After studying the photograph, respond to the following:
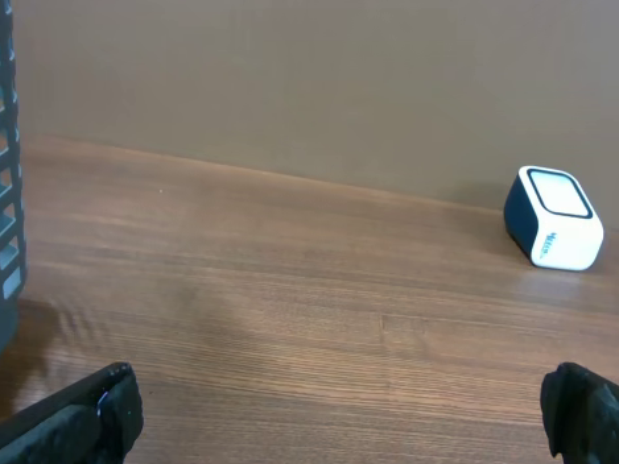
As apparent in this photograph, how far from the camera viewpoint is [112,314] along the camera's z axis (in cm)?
34.5

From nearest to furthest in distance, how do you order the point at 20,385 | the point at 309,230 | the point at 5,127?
the point at 5,127 < the point at 20,385 < the point at 309,230

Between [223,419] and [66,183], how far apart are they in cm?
36.7

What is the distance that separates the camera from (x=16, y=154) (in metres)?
0.27

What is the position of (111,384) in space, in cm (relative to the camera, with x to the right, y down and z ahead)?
(-3.9, 3.0, 8.9)

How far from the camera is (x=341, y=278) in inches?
16.74

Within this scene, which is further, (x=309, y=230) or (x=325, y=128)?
(x=325, y=128)

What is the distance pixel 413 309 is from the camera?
39.8 centimetres

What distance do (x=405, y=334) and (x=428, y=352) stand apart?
0.083ft

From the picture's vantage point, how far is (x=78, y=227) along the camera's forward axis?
0.44m

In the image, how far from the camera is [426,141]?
587mm

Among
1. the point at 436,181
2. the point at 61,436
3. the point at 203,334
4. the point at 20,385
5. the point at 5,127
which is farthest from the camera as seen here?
the point at 436,181

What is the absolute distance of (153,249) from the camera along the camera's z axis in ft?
1.39

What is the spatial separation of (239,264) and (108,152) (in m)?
0.30

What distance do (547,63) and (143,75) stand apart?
20.44 inches

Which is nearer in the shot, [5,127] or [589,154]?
[5,127]

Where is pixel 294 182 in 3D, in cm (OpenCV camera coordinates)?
(-1.9, -6.9, 60.3)

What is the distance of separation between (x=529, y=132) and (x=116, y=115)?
0.56 meters

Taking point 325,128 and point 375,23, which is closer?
point 375,23

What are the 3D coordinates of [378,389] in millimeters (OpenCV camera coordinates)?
(51, 116, 311)

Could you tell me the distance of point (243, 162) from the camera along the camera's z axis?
621mm

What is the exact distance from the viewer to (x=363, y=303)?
0.39 metres

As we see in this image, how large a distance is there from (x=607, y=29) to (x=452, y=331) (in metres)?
0.44
